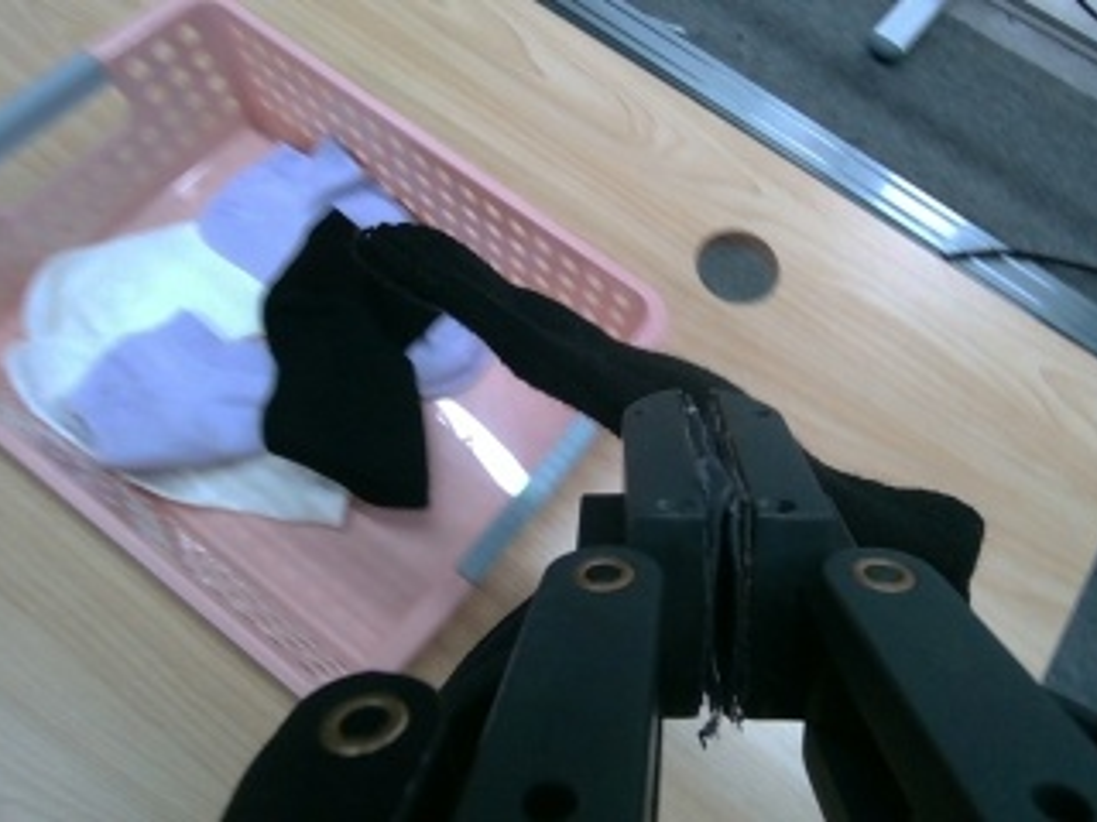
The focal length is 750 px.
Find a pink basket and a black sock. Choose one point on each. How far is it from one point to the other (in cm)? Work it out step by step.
Pink basket: at (327, 597), depth ≈ 34.9 cm
Black sock: at (344, 409), depth ≈ 34.4 cm
Offset across the image ≈ 8.9 cm
Depth offset = 34.9 − 34.4 = 0.5 cm
Total distance = √(offset across the image² + depth offset²) = √(8.9² + 0.5²) = 8.9 cm
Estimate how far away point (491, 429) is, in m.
0.38
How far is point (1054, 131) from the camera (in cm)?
131.2
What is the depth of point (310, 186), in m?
0.40
